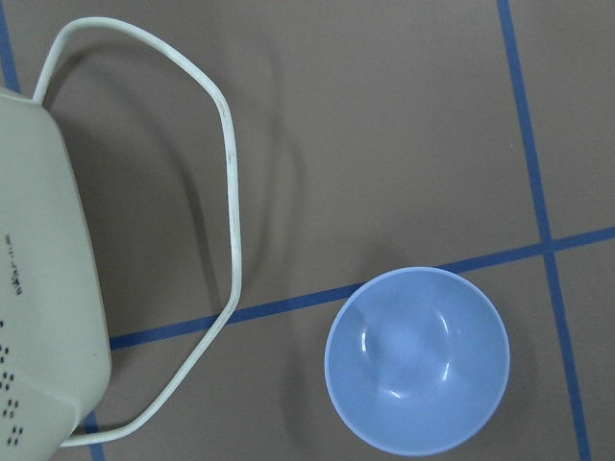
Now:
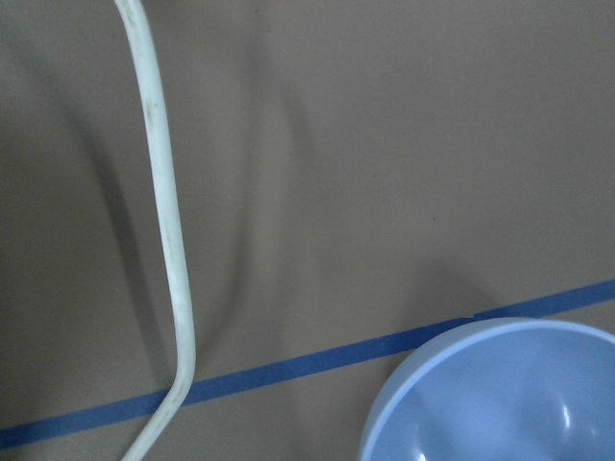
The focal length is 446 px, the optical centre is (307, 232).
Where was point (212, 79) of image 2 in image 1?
[252, 136]
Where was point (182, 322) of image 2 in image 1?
[236, 265]
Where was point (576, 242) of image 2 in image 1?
[458, 233]
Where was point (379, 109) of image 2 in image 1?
[345, 154]
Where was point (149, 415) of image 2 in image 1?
[208, 327]
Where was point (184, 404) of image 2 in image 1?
[229, 322]
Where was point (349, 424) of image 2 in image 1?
[325, 338]
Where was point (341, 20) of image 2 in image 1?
[324, 105]
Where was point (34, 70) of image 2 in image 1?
[152, 128]
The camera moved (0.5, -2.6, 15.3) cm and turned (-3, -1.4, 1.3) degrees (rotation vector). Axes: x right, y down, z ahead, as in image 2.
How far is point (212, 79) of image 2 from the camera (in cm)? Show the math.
Same point in image 1: (252, 136)
Lens distortion: small
Without the rotation = (252, 136) rotated by (3, 1.4, -1.3) degrees = (260, 113)
Disparity in x = 260 - 212 = 48 px
Pixels from centre = 260 - 307 = -47 px
Depth = (focal length * move right - pixels from centre * move ahead) / disparity = (446 * 0.5 - (-47) * 15.3) / 48 = (223 - (-719.1)) / 48 = 942.1 / 48 = 19.6 cm
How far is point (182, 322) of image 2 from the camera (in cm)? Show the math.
Same point in image 1: (236, 265)
Lens distortion: small
Without the rotation = (236, 265) rotated by (3, 1.4, -1.3) degrees = (248, 243)
Disparity in y = 243 - 322 = -79 px
Pixels from centre = 243 - 232 = 11 px
Depth = (focal length * move down - pixels from centre * move ahead) / disparity = (446 * (-2.6) - 11 * 15.3) / (-79) = (-1159.6 - 168.3) / (-79) = -1327.9 / (-79) = 16.8 cm
